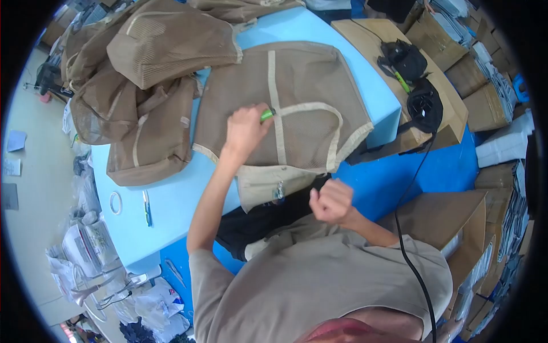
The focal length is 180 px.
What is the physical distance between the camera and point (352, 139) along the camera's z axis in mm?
419

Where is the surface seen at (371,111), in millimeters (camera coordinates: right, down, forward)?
(294, -182, 429)

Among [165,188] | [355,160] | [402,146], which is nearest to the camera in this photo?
[165,188]

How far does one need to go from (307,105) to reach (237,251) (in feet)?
1.735

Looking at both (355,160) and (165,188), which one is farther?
(355,160)

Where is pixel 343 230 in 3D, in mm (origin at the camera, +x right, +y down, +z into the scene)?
(241, 188, 531)

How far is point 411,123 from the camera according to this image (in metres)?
0.445

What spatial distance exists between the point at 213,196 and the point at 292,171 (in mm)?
198

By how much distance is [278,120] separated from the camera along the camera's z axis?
44.0cm

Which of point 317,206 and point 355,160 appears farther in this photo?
point 355,160

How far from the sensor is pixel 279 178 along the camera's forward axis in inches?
16.95

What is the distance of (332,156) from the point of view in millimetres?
384

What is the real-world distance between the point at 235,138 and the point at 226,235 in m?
0.399

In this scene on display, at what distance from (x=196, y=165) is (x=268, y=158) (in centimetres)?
21.1

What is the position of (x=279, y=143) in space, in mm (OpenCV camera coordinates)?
(21, -78, 440)

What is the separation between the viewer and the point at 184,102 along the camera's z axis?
0.420 metres

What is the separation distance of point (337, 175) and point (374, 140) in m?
0.542

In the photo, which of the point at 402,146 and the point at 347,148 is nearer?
the point at 347,148

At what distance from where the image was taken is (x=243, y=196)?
0.449 metres

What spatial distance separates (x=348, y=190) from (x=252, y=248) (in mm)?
380

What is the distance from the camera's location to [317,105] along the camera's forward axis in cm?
42.0

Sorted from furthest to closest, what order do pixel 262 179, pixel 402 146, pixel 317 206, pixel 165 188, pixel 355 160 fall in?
1. pixel 355 160
2. pixel 402 146
3. pixel 165 188
4. pixel 262 179
5. pixel 317 206

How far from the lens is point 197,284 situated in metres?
0.271
